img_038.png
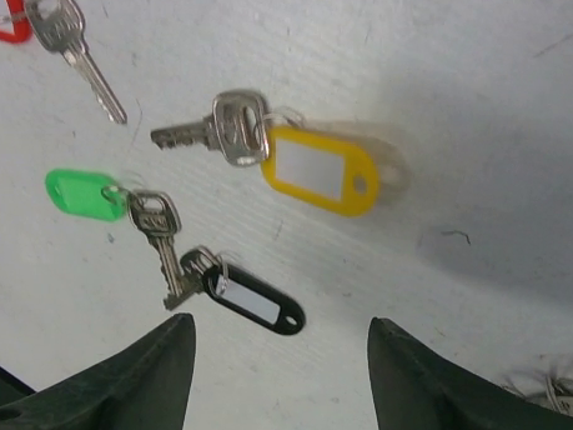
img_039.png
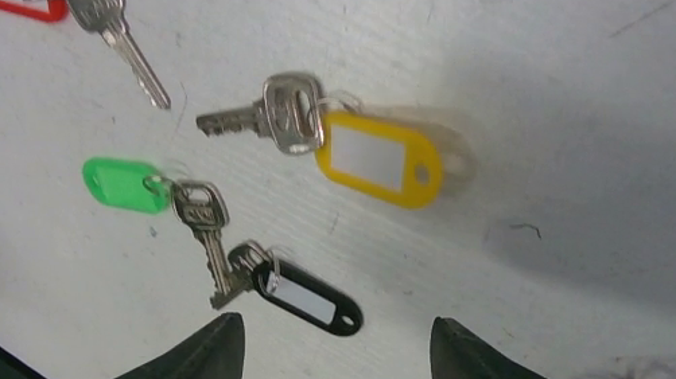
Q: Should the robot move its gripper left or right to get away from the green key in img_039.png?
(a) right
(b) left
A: a
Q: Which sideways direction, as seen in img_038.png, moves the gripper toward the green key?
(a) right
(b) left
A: b
